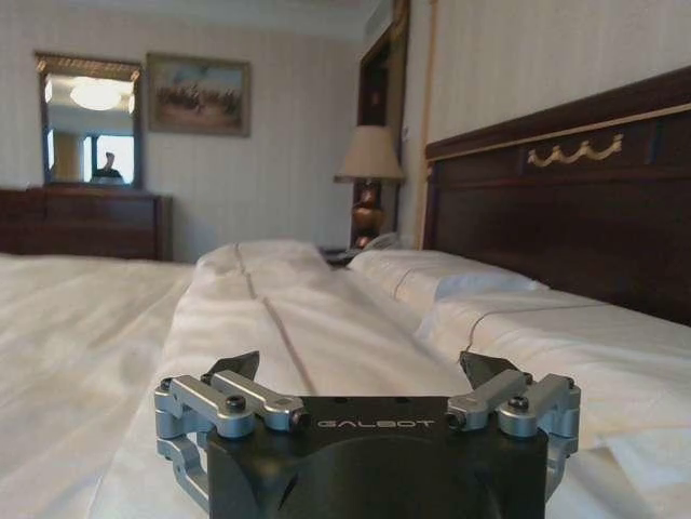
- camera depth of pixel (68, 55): 124.6 inches.
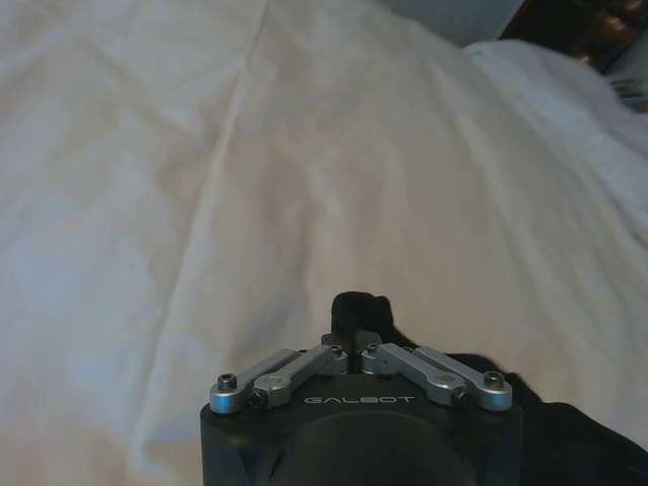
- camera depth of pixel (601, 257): 22.8 inches.
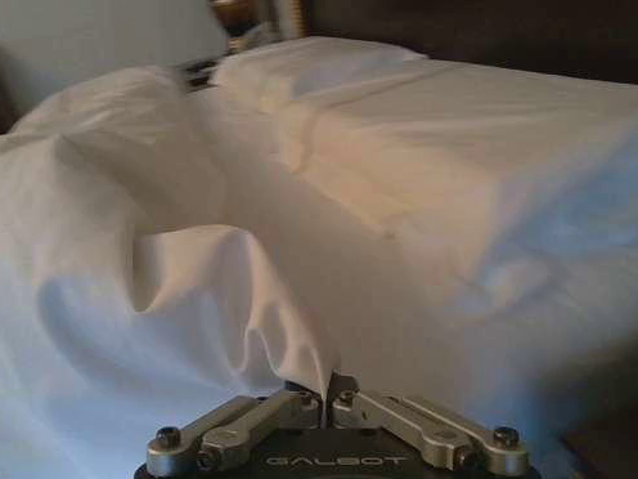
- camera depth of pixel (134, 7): 132.5 inches.
